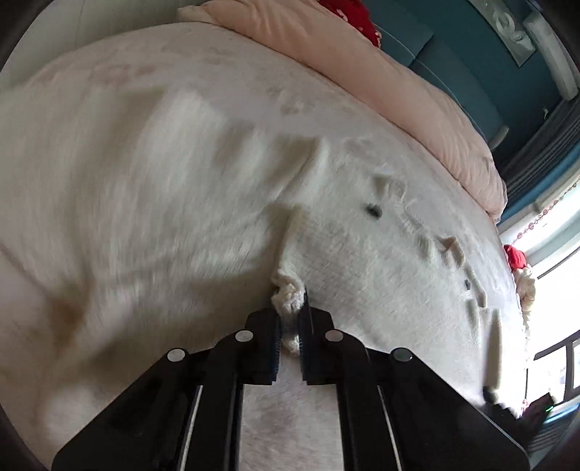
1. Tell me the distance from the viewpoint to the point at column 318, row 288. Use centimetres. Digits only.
13.0
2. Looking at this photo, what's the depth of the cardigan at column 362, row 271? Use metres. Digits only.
0.154
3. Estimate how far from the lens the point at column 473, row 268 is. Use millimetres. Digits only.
346
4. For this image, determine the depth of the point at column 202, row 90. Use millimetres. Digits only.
187
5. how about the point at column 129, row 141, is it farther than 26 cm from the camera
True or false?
False.
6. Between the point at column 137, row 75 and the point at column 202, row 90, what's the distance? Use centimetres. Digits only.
8.5
